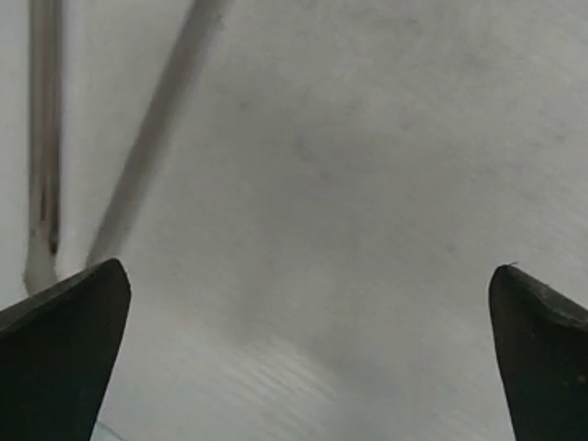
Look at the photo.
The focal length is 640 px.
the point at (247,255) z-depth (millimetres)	248
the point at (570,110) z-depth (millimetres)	233
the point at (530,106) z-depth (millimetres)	235
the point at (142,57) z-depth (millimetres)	253
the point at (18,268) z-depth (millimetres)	259
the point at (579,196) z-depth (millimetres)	233
